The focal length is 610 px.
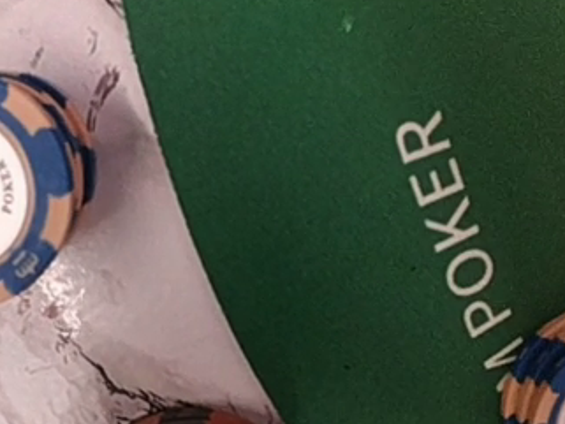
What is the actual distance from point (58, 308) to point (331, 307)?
55 mm

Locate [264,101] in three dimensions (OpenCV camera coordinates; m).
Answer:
(-0.003, -0.020, 0.111)

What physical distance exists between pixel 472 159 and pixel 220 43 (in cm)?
5.3

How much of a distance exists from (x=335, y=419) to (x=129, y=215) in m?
0.060

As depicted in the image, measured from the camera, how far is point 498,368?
12.4 cm

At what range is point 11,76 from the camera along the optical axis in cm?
10.3

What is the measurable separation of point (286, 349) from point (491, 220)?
0.049m

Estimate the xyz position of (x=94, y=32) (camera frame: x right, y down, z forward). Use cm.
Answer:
(-3.5, -3.5, 10.8)

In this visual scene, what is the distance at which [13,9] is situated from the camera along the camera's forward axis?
10.5 centimetres

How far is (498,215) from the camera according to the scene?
0.119m

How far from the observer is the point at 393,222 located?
11.7cm

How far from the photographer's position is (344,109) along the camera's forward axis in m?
0.113

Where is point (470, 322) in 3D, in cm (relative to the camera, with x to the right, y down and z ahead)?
(4.0, 2.2, 12.2)

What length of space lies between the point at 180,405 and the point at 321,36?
0.079 meters

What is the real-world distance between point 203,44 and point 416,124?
1.67 inches

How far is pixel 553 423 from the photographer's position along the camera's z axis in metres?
0.117

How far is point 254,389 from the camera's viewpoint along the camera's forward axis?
4.80 inches

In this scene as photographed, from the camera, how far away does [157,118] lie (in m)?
0.110
